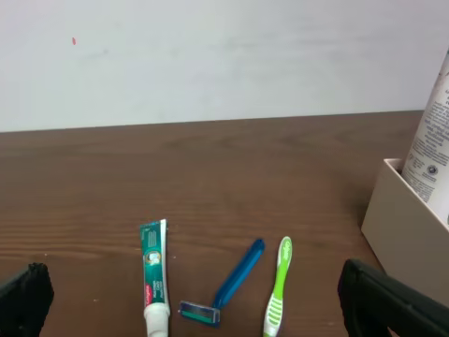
Input: If a spotlight sweeping sideways lit the Pantene tube near (x=443, y=168) first and then the toothbrush near (x=273, y=317), which way was it moving, left or right?
Output: left
Input: If you scatter-plot the objects' pixel coordinates on matplotlib's default y-up axes without inverting them, which of the Pantene tube near (x=443, y=168) or the toothbrush near (x=273, y=317) is plotted lower?
Output: the Pantene tube
Input: Would cropping away the left half of this picture keep the Pantene tube near (x=443, y=168) in view?
Output: yes
